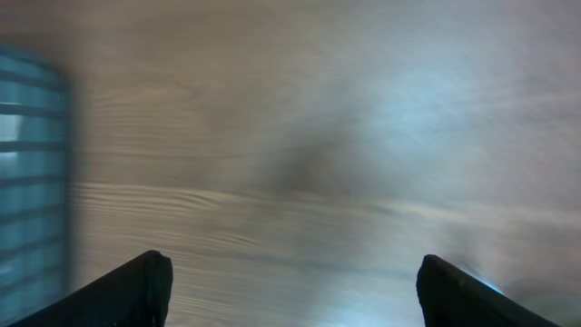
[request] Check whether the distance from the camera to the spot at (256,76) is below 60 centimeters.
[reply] Yes.
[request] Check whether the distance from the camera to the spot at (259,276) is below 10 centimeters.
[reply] No.
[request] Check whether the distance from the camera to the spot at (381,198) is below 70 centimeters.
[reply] Yes.
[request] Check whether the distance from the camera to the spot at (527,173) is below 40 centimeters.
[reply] Yes.
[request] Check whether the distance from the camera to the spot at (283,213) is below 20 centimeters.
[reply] No.
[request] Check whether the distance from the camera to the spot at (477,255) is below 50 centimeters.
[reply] Yes.
